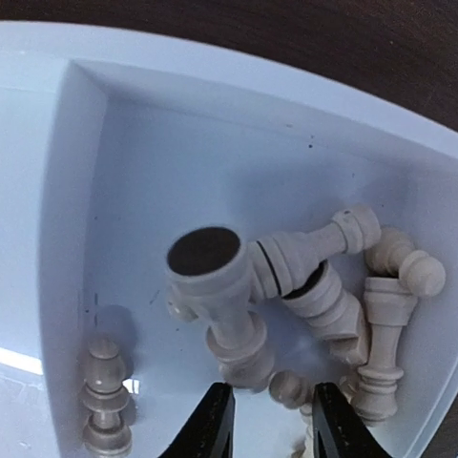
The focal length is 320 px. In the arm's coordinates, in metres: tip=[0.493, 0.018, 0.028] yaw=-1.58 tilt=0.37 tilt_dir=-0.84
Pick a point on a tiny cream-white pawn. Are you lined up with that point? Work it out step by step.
Tiny cream-white pawn: at (107, 436)
Spot straight below the gripper: (273, 399)
Offset right in the picture ~ -0.054 m
Offset up in the picture ~ -0.005 m
Picture right, in the arm's axes = (cos(yaw), sin(yaw)) = (cos(-1.58), sin(-1.58)) = (-0.009, -1.000)
Picture up, in the arm's axes = (-sin(yaw), cos(yaw)) = (1.000, -0.009)
Move = offset right * picture right + offset up * picture up = -0.054 * (-0.009, -1.000) + (-0.005) * (1.000, -0.009) = (-0.005, 0.054) m
Target = tip + move = (0.493, 0.018) + (-0.005, 0.054) = (0.488, 0.072) m
Length of the move = sqrt((-0.005)**2 + 0.054**2) = 0.054 m
Lined up (within 0.02 m)? 0.054 >= 0.02, so no
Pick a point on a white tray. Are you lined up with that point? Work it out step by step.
White tray: at (107, 142)
Spot straight below the gripper: (273, 399)
Offset right in the picture ~ -0.041 m
Offset up in the picture ~ 0.079 m
Picture right, in the arm's axes = (cos(yaw), sin(yaw)) = (cos(-1.58), sin(-1.58)) = (-0.009, -1.000)
Picture up, in the arm's axes = (-sin(yaw), cos(yaw)) = (1.000, -0.009)
Move = offset right * picture right + offset up * picture up = -0.041 * (-0.009, -1.000) + 0.079 * (1.000, -0.009) = (0.079, 0.040) m
Target = tip + move = (0.493, 0.018) + (0.079, 0.040) = (0.572, 0.058) m
Length of the move = sqrt(0.079**2 + 0.040**2) = 0.089 m
Lined up (within 0.02 m)? 0.089 >= 0.02, so no
